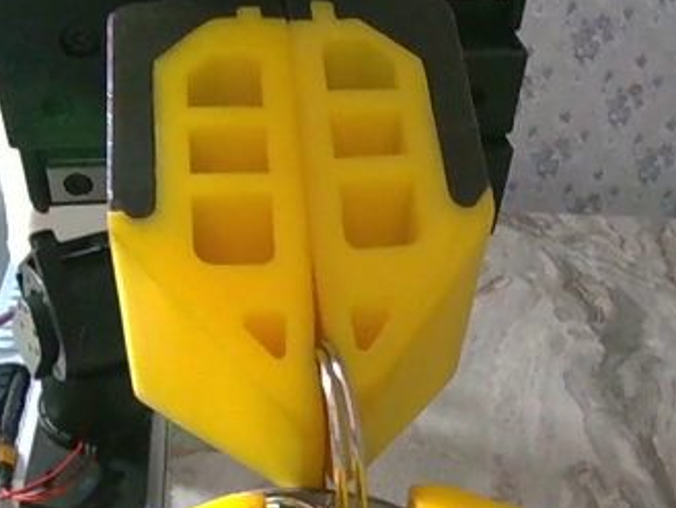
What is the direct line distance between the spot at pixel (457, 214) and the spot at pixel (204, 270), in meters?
Straight line: 0.034 meters.
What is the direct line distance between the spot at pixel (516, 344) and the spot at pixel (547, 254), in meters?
Straight line: 0.135 meters.
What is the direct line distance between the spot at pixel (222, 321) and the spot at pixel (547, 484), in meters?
Straight line: 0.479 meters.
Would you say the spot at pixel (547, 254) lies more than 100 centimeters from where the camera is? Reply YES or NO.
NO.
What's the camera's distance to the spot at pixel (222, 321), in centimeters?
Its depth is about 9.5 centimeters.
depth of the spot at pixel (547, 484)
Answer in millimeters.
The spot at pixel (547, 484) sits about 527 millimeters away.
